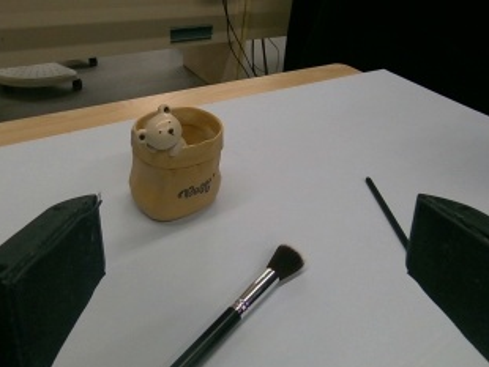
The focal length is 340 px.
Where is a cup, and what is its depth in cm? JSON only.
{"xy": [175, 164], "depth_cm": 27.3}
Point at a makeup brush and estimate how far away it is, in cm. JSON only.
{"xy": [237, 309], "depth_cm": 24.0}
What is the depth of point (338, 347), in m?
0.233
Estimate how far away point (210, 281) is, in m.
0.266
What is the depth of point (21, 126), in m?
0.450
